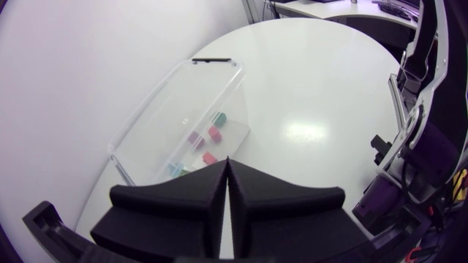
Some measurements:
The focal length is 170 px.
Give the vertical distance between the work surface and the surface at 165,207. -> 11.5 inches
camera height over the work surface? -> 12.9 inches
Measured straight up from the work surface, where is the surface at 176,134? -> 2.3 inches
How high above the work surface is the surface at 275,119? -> 0.0 inches
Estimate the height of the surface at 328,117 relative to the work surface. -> 0.0 inches
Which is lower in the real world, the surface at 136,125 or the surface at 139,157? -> The surface at 139,157
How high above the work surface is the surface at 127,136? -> 6.2 inches
